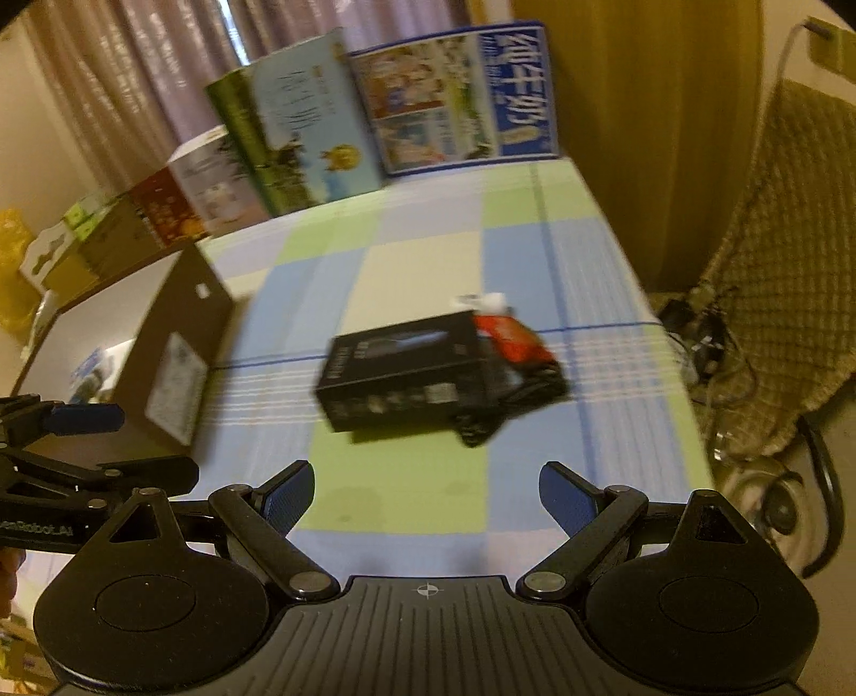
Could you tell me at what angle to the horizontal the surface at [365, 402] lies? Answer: 65°
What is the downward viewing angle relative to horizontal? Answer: 48°
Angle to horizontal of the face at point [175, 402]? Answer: 89°
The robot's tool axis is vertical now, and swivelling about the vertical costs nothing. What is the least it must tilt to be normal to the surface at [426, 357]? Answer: 17°
